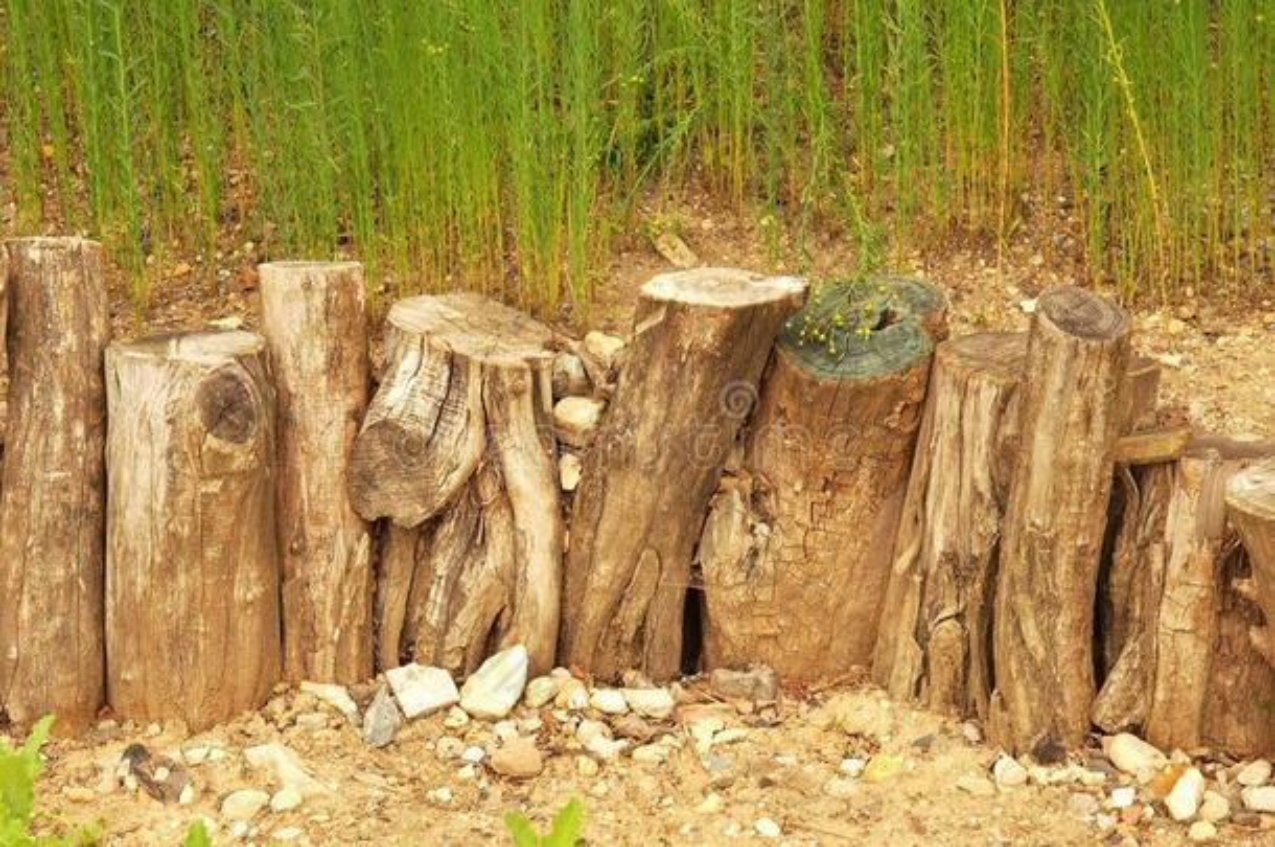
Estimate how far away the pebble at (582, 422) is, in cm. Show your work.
Endpoints: (552, 411), (603, 411)
Real size ≈ 9.6 cm
Size in pixels = 603 − 552 = 51 px
Focal length ≈ 1860 px
Distance from the camera = focal length × real size / size in pixels = 1860 × 9.6 / 51 = 350.1 cm
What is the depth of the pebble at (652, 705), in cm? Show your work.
Endpoints: (625, 701), (675, 701)
Real size ≈ 9.2 cm
Size in pixels = 675 − 625 = 50 px
Distance from the camera = focal length × real size / size in pixels = 1860 × 9.2 / 50 = 342.2 cm
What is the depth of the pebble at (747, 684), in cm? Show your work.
Endpoints: (708, 687), (778, 681)
Real size ≈ 13.0 cm
Size in pixels = √((778 − 708)² + (687 − 681)²) = 70 px
Distance from the camera = focal length × real size / size in pixels = 1860 × 13.0 / 70 = 345.4 cm
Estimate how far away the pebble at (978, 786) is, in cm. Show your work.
Endpoints: (957, 779), (995, 792)
Real size ≈ 6.8 cm
Size in pixels = √((995 − 957)² + (792 − 779)²) = 40 px
Distance from the camera = focal length × real size / size in pixels = 1860 × 6.8 / 40 = 316.2 cm
